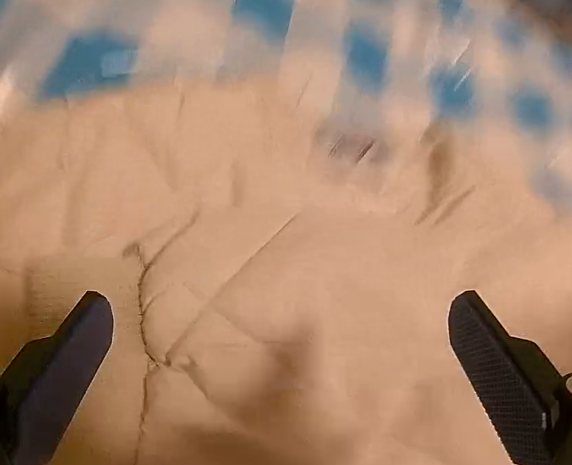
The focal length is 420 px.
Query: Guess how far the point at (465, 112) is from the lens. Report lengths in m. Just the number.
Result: 0.394
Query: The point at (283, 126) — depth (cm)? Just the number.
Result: 26.9
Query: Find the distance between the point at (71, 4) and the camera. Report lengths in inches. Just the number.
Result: 9.1
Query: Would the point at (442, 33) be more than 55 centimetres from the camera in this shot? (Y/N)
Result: N
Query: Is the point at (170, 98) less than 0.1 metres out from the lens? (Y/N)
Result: N
